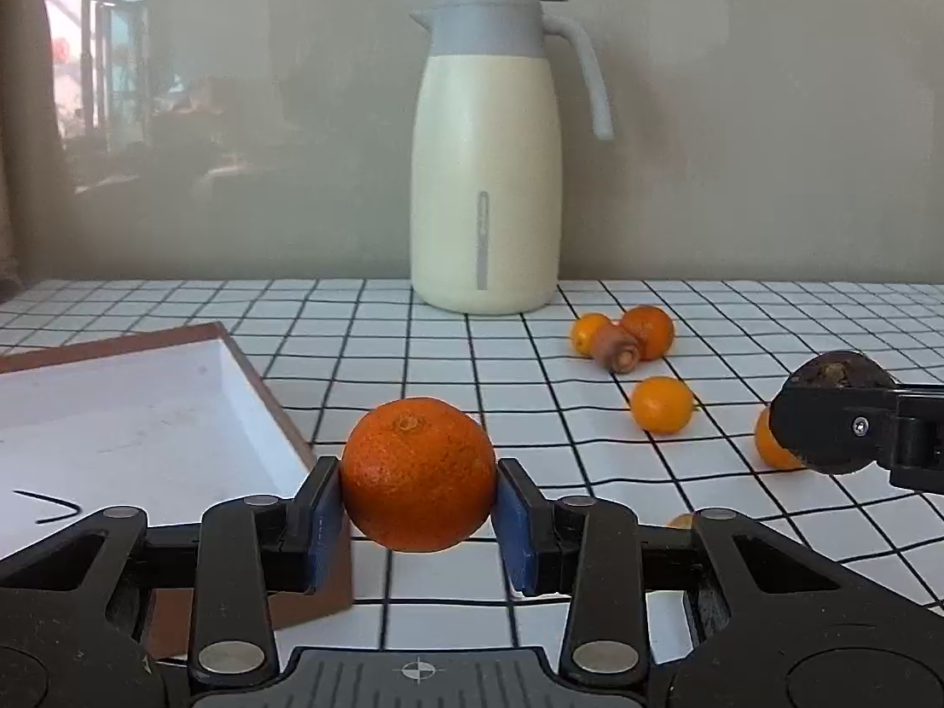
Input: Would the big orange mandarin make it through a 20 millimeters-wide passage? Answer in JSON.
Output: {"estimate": false}
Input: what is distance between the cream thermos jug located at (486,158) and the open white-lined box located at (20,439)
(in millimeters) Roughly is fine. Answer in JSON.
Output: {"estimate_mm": 393}
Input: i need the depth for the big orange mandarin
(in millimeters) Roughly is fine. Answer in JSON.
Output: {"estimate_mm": 133}
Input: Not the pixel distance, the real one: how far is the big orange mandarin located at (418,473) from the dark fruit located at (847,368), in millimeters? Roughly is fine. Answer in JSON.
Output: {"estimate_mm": 135}
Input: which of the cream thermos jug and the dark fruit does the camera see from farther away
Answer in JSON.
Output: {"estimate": "cream thermos jug"}
